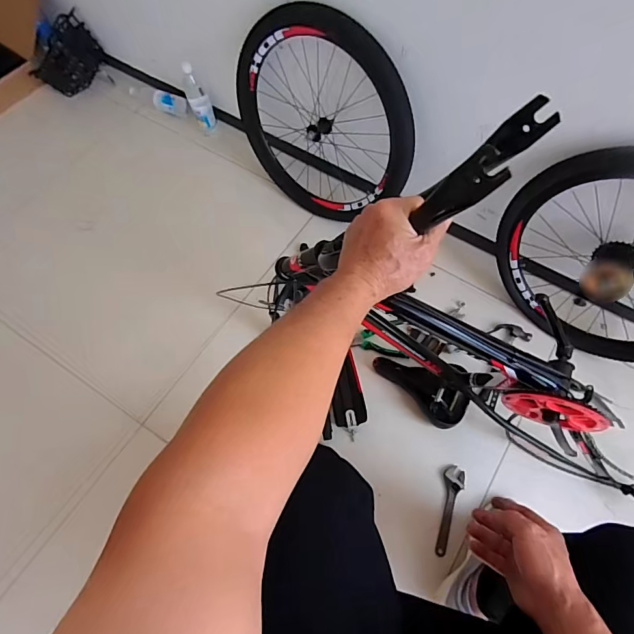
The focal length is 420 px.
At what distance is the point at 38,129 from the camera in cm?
158.7

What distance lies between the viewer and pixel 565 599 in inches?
15.69

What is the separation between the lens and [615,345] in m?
0.995

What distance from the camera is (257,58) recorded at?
1.056 metres

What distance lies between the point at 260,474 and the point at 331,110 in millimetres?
1024

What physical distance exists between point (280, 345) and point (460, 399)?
81.1 centimetres

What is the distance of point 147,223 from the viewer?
60.18 inches

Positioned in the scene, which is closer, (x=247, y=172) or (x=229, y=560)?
(x=229, y=560)

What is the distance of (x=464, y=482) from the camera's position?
0.943m

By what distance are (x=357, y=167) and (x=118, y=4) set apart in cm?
103.9

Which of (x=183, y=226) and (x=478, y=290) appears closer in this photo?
(x=478, y=290)

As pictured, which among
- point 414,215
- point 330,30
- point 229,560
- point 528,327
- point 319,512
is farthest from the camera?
point 528,327

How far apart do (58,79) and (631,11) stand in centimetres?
172.6

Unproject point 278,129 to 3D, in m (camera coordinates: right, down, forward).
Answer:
(-0.105, -0.543, 1.234)

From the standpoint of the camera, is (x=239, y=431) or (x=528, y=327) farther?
(x=528, y=327)

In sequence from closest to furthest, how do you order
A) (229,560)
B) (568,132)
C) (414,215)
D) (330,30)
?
(229,560) → (414,215) → (568,132) → (330,30)

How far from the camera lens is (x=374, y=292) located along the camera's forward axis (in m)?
0.387

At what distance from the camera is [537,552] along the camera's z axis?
439mm

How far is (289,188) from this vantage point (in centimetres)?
131.6

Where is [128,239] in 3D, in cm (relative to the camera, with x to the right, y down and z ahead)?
(-64.3, -26.7, 151.1)

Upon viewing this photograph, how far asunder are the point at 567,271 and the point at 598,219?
26.2 centimetres

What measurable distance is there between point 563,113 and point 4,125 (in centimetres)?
178.4

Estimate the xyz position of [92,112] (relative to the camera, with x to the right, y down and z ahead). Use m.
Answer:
(-0.795, -0.731, 1.582)
